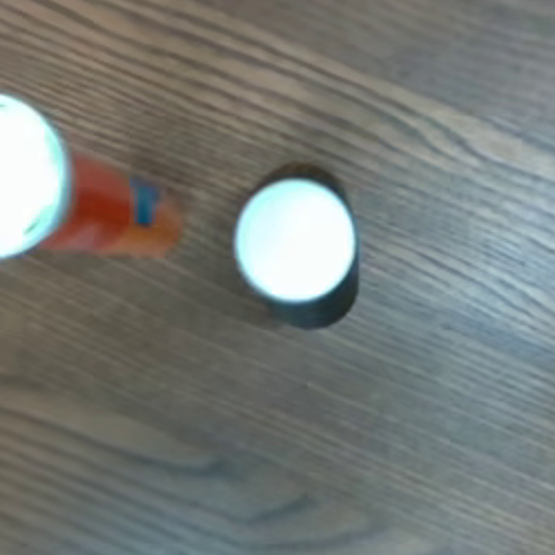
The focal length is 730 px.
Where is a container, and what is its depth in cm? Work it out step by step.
Location: (7, 195)
Endpoints: (41, 114), (41, 248)
Apparent size = 248 - 114 = 134 px
Actual size: about 2.8 cm
Depth = focal length * actual size / apparent size = 730 * 2.8 / 134 = 15.3 cm
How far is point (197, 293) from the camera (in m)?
0.289
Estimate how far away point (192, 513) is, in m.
0.302
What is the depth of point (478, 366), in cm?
28.8
